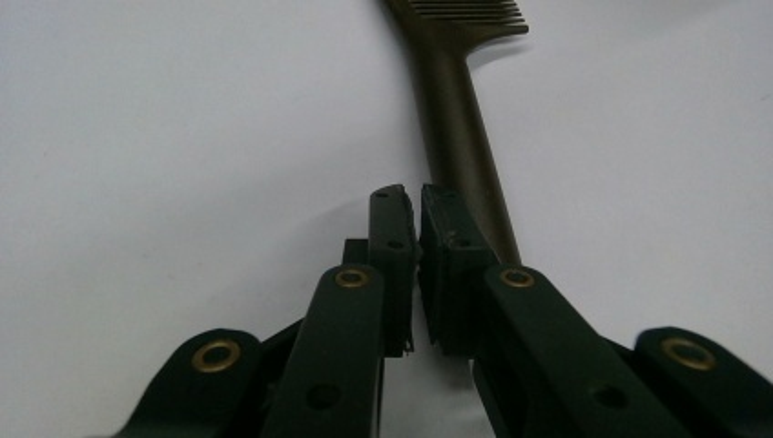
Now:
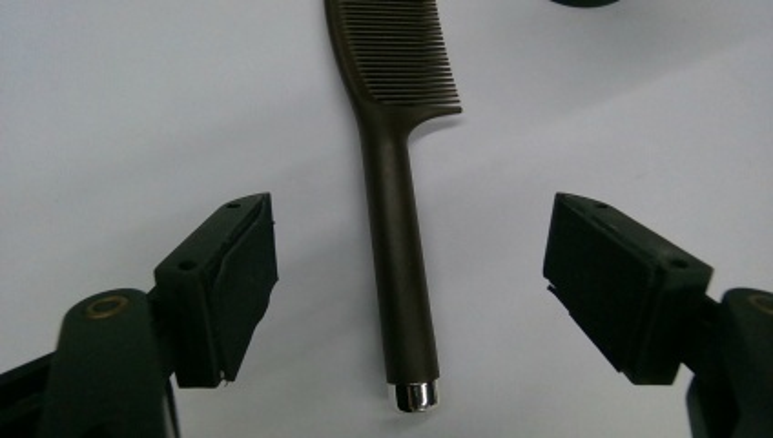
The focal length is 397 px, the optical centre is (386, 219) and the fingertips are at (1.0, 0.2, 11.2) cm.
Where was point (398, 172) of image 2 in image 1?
[458, 86]
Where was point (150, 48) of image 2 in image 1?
out of view
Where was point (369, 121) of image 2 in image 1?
[419, 38]
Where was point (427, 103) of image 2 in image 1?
[486, 21]
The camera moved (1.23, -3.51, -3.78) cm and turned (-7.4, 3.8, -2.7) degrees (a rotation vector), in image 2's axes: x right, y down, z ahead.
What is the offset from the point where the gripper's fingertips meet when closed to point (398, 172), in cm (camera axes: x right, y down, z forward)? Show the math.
Same point in image 1: (458, 86)
Lens distortion: small
With the camera's turn undone = (458, 86) rotated by (7.4, -3.8, 2.7) degrees = (442, 31)
Disparity in y = 31 - 172 = -141 px
Pixels from centre = 31 - 219 = -188 px
Depth = (focal length * move down - pixels from centre * move ahead) / disparity = (397 * (-3.51) - (-188) * (-3.78)) / (-141) = (-1393.47 - 710.64) / (-141) = -2104.11 / (-141) = 14.9 cm
Right of the camera = (x - centre x) * depth / focal length = (398 - 386) * 14.9 / 397 = 0.5 cm
Down from the camera = (y - centre y) * depth / focal length = (172 - 219) * 14.9 / 397 = -1.8 cm
Offset = (right, down, depth) - fingertips = (0.5, -1.8, 14.9) - (1.0, 0.2, 11.2) = (-0.5, -2.0, 3.7) cm
Would closing now pinch that exact spot? no
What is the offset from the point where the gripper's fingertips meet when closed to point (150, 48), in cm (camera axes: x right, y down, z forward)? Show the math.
Same point in image 1: out of view, so can't triangulate
Depth by eye ≈ 16.6 cm
Right of the camera = (x - centre x) * depth / focal length = (150 - 386) * 16.6 / 397 = -9.9 cm
Down from the camera = (y - centre y) * depth / focal length = (48 - 219) * 16.6 / 397 = -7.2 cm
Offset = (right, down, depth) - fingertips = (-9.9, -7.2, 16.6) - (1.0, 0.2, 11.2) = (-10.9, -7.4, 5.4) cm
Would closing now pinch that exact spot? no
